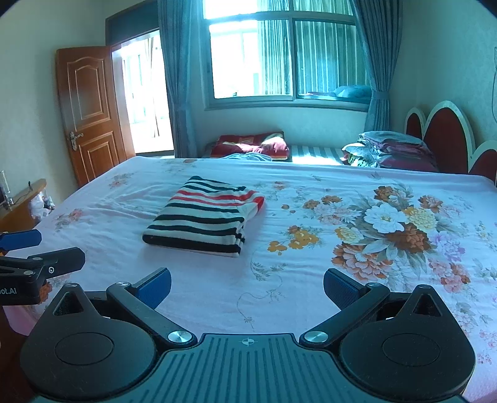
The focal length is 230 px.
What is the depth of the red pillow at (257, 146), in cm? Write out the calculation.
Actual size ≈ 59.7 cm
Edges: (214, 146), (287, 146)
Size in the image = 287 − 214 = 73 px
Depth = focal length × actual size ÷ size in the image = 230 × 59.7 ÷ 73 = 188.1 cm
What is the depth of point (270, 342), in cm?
5.6
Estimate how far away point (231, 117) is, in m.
2.193
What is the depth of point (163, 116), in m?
3.728
